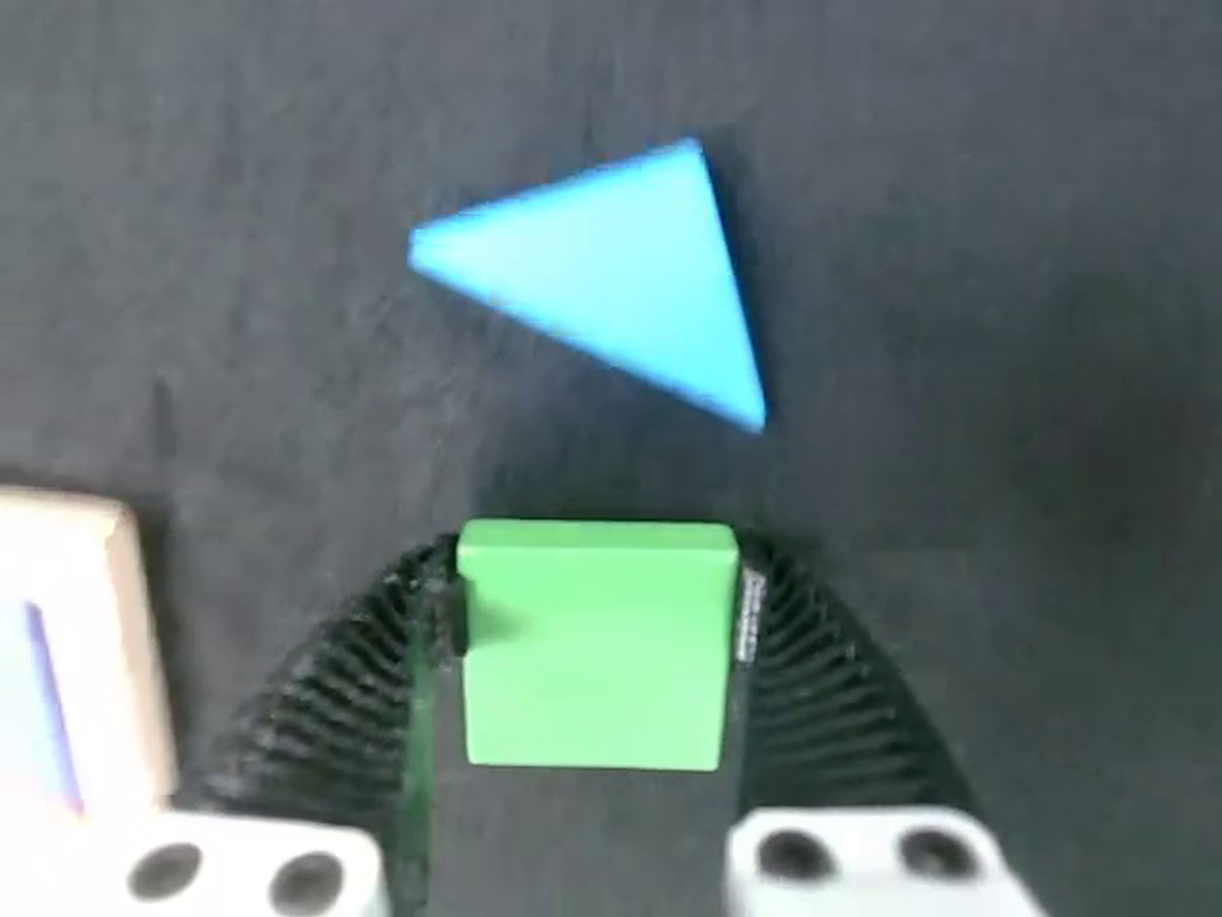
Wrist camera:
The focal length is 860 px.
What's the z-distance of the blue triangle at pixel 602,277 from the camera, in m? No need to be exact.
0.10
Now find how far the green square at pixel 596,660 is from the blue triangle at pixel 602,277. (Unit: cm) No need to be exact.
5
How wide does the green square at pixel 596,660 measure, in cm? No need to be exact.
4
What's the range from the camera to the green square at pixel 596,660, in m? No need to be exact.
0.12
